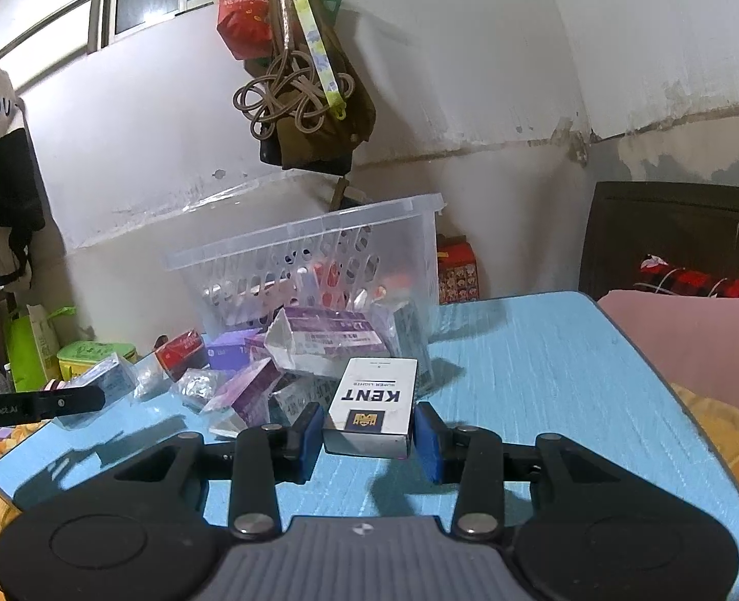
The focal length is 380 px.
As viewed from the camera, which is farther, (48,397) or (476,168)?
(476,168)

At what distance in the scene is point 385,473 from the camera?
0.185 metres

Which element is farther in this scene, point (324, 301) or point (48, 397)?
point (324, 301)

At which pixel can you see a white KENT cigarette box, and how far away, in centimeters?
(373,404), 13.2 centimeters

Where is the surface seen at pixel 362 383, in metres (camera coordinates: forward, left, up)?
(0.144, 0.003, -0.032)

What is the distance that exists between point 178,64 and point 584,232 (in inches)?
55.94

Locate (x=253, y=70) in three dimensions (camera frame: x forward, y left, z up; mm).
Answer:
(931, 336, 677)

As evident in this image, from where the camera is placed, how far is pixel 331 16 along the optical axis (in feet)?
2.802

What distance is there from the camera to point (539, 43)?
3.198 feet

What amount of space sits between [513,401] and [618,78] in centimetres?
116.2

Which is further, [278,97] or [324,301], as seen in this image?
[278,97]

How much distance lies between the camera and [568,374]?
0.232 metres

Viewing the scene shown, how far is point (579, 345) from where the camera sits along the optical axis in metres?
0.265

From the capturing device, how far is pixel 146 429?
0.897 feet

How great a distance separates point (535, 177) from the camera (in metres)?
1.079

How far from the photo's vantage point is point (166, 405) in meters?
0.313

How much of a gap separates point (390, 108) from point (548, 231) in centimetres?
62.4

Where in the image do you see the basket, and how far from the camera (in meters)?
[301,224], 0.294 meters

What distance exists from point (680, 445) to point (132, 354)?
126.5 centimetres
